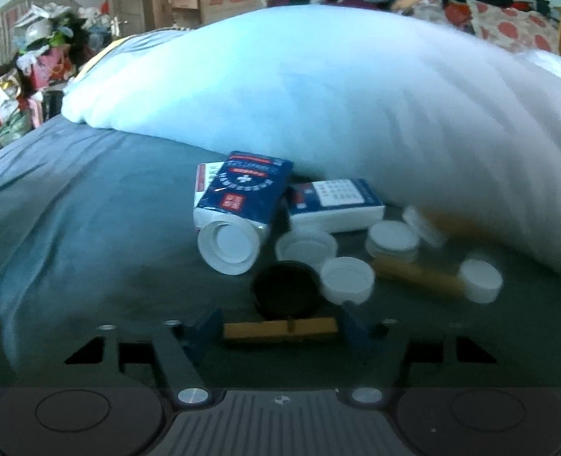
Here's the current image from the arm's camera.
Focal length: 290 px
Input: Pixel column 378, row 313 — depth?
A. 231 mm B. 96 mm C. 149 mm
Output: C
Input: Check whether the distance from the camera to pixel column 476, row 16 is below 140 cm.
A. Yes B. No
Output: A
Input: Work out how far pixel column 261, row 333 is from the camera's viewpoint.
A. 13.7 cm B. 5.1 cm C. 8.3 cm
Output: A
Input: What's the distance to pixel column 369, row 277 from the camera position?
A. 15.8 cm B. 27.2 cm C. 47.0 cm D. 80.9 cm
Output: A
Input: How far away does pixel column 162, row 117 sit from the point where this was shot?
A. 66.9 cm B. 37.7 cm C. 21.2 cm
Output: B
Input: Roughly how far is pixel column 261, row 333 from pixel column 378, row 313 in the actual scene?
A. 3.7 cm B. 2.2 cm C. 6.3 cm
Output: C
